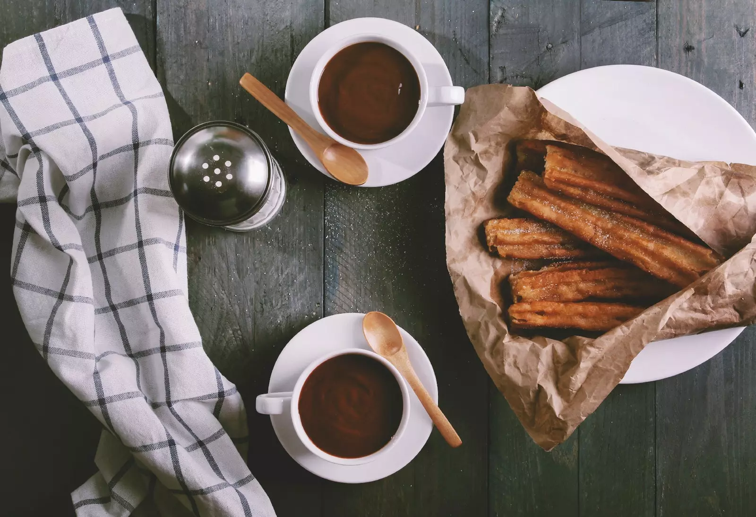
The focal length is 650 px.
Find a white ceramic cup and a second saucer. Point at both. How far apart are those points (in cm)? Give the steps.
White ceramic cup: at (425, 88), depth: about 51.0 cm
Second saucer: at (419, 136), depth: about 55.0 cm
Gap across the image: about 3.1 cm
Depth gap = 55.0 - 51.0 = 4.0 cm
Distance = sqrt(gap across the image^2 + depth gap^2) = sqrt(3.1^2 + 4.0^2) = 5.1 cm
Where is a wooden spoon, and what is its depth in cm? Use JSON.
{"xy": [400, 359], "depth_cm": 54.4}
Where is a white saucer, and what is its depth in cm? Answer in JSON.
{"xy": [323, 346], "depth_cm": 55.1}
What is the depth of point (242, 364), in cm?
59.3
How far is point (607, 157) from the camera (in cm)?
53.2
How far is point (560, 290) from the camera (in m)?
0.543
